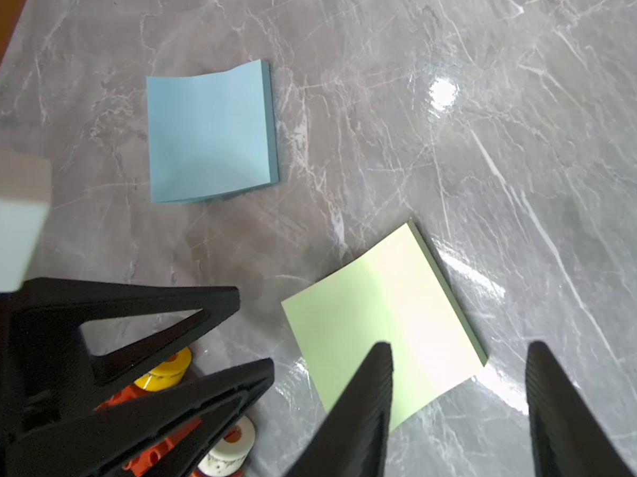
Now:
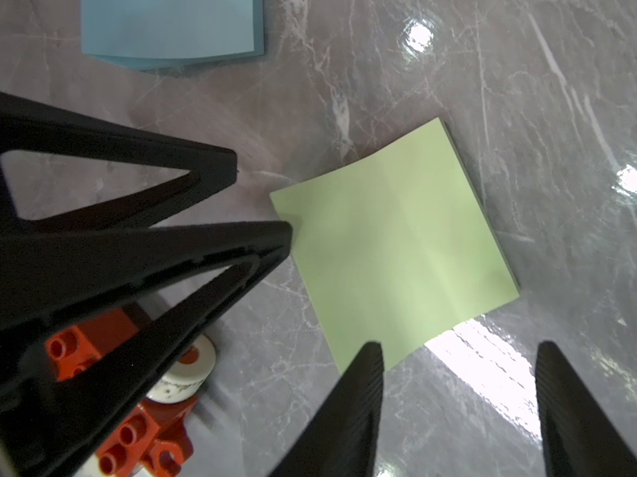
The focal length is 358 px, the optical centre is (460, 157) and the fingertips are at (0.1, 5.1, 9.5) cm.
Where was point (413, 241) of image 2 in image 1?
[396, 327]
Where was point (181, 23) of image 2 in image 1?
[217, 167]
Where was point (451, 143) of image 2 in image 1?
[420, 242]
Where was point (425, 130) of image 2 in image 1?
[399, 233]
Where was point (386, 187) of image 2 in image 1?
[372, 283]
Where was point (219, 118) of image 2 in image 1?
[250, 234]
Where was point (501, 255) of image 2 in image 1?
[467, 333]
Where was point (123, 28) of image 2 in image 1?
[178, 178]
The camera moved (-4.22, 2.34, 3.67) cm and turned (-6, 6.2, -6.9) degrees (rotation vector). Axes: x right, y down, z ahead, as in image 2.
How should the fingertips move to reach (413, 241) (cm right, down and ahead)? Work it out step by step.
Match in image 1: (396, 327)
Lens distortion: small
With the camera's turn undone = (396, 327) rotated by (6, -6.2, 6.9) degrees = (341, 276)
Parallax in x = 341 − 413 = -72 px
Pixels from centre = 341 − 460 = -119 px
Depth = (focal length × move right − pixels from centre × move ahead) ÷ parallax = (358 × (-4.22) − (-119) × 3.67) ÷ (-72) = (-1510.76 − (-436.73)) ÷ (-72) = -1074.03 ÷ (-72) = 14.9 cm
Right of the camera ≈ -2.0 cm
Down from the camera ≈ 3.3 cm
From the fingertips = (right, down, depth) − fingertips = (-2.0, 3.3, 14.9) − (0.1, 5.1, 9.5) = (-2.1, -1.8, 5.4) cm
Between the fingers? no
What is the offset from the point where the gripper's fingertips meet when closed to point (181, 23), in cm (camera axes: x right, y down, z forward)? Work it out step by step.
Match in image 1: (217, 167)
Lens distortion: small, but non-square pixels can throw off triangulation
Depth by eye ≈ 17.4 cm
Right of the camera ≈ -13.6 cm
Down from the camera ≈ -6.1 cm
From the fingertips = (right, down, depth) − fingertips = (-13.6, -6.1, 17.4) − (0.1, 5.1, 9.5) = (-13.7, -11.2, 7.9) cm
Between the fingers? no
